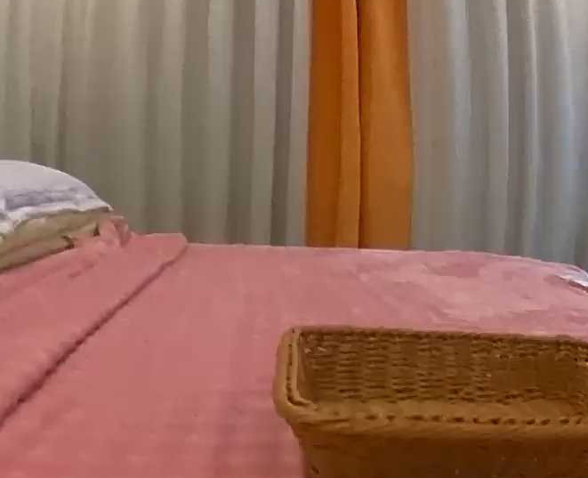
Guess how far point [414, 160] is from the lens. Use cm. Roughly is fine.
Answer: 219 centimetres
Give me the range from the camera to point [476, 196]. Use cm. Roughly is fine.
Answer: 220 centimetres
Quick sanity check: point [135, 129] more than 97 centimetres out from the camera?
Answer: yes
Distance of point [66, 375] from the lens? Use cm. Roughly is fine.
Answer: 48 centimetres
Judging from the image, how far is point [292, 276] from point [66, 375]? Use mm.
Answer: 610 millimetres
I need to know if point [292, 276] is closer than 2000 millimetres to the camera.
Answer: yes
